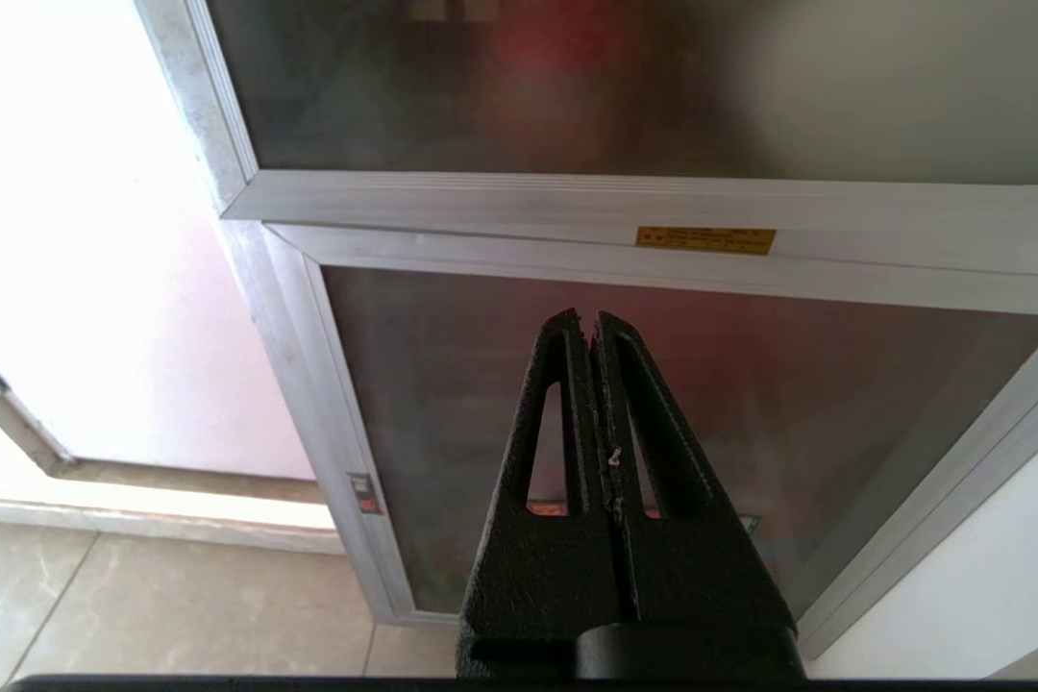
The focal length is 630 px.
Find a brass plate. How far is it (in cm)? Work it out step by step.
Position in the image: (705, 238)
Opposite edges: (635, 238), (773, 242)
Span in pixels = √((773 − 635)² + (242 − 238)²) = 138 px
True span ≈ 8.9 cm
Distance from the camera = focal length × true span ÷ span in pixels = 630 × 8.9 ÷ 138 = 40.6 cm
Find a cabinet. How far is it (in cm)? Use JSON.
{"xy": [686, 206], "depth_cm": 39.4}
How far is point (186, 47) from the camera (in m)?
0.355
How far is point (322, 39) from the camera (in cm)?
34.5
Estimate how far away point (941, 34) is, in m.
0.318
